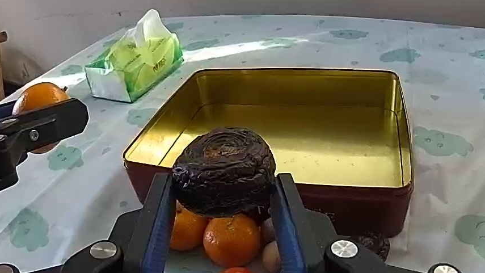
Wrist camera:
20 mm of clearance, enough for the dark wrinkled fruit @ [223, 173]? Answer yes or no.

No

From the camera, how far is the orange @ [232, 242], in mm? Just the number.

222

